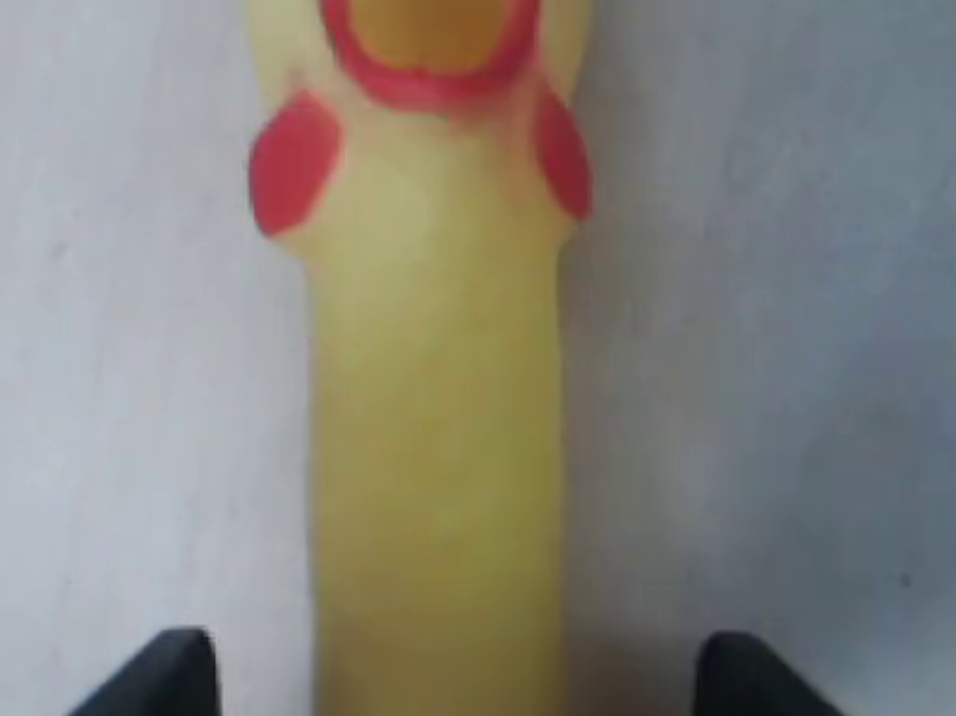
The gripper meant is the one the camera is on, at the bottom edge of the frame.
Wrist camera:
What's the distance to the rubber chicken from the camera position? Maybe 108 millimetres.
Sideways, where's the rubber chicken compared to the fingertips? I'd say 5 millimetres left.
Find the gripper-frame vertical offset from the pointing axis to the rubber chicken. Looks like 68 millimetres up.
